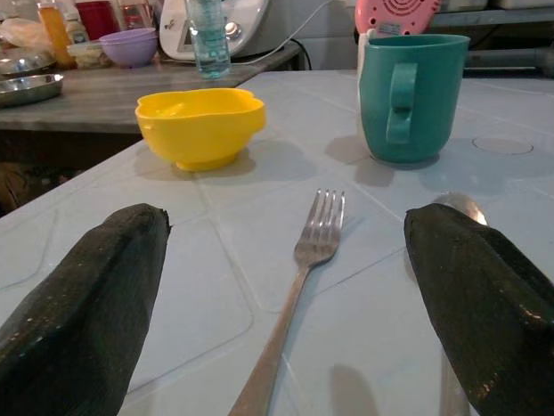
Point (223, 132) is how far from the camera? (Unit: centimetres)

29.2

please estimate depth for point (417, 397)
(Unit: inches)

5.3

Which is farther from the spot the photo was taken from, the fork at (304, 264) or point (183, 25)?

point (183, 25)

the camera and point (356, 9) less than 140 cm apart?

Yes

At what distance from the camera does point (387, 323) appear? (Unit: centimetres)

16.4

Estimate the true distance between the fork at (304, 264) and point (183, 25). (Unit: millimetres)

846

